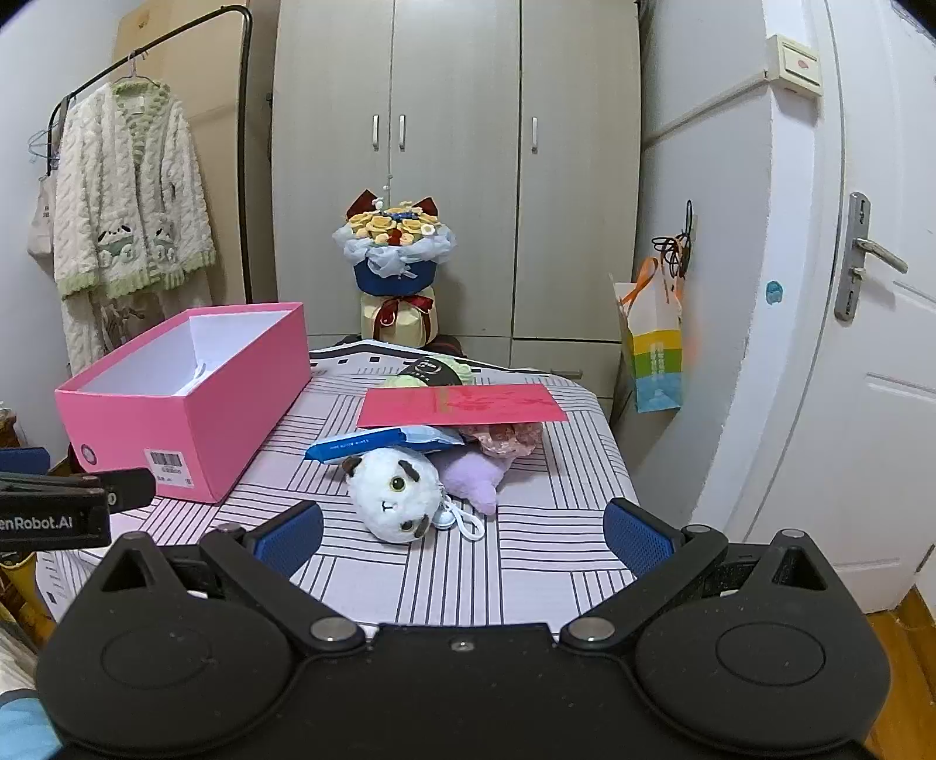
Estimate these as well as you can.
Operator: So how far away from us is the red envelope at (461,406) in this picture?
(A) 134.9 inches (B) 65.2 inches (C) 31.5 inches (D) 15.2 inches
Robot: D
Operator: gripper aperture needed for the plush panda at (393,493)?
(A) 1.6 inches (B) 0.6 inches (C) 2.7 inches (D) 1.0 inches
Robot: C
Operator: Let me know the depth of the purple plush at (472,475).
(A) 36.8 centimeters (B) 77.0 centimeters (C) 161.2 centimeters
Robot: A
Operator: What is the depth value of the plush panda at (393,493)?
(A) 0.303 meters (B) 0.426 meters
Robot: A
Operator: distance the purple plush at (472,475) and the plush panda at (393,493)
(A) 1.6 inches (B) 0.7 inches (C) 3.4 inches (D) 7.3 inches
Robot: C
